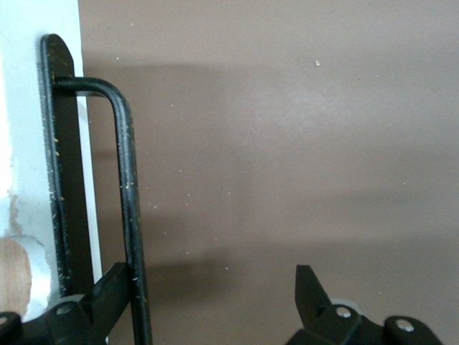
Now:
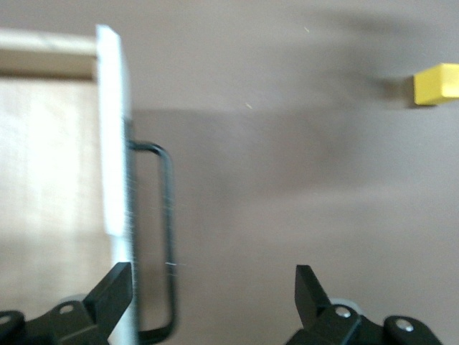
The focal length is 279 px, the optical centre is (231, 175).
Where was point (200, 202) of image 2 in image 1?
[251, 189]
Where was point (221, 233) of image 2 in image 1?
[277, 230]
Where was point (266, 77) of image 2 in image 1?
[342, 24]
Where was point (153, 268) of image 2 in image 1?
[189, 271]
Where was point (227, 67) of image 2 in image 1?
[290, 11]
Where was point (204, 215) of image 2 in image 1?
[256, 207]
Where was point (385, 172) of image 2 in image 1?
out of view
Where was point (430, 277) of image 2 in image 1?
out of view
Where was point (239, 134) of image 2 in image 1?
[303, 101]
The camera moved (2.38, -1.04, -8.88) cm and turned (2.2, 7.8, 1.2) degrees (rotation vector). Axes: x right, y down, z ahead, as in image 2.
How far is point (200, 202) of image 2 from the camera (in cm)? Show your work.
Match in image 1: (251, 189)
Lens distortion: small
Without the rotation = (251, 189) rotated by (-2.2, -7.8, -1.2) degrees = (213, 200)
Disparity in x = 213 − 200 = 13 px
Pixels from centre = 213 − 231 = -18 px
Depth = (focal length × move right − pixels from centre × move ahead) / disparity = (279 × 2.38 − (-18) × (-8.88)) / 13 = (664.02 − 159.84) / 13 = 504.18 / 13 = 38.8 cm
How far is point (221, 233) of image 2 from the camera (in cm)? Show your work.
Match in image 1: (277, 230)
Lens distortion: small
Without the rotation = (277, 230) rotated by (-2.2, -7.8, -1.2) degrees = (240, 240)
Disparity in x = 240 − 221 = 19 px
Pixels from centre = 240 − 231 = 9 px
Depth = (focal length × move right − pixels from centre × move ahead) / disparity = (279 × 2.38 − 9 × (-8.88)) / 19 = (664.02 − (-79.92)) / 19 = 743.94 / 19 = 39.2 cm
